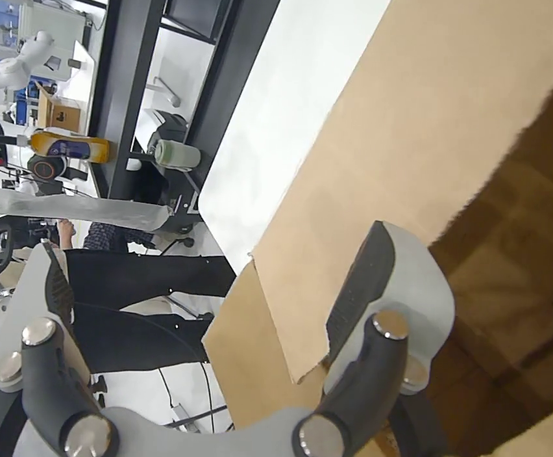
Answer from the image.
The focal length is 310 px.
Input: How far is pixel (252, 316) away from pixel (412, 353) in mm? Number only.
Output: 203
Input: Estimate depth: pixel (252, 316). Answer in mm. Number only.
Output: 275
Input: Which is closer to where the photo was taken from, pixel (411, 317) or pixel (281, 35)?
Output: pixel (411, 317)
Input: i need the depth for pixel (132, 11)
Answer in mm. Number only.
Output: 591
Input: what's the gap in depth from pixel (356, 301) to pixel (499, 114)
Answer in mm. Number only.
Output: 39
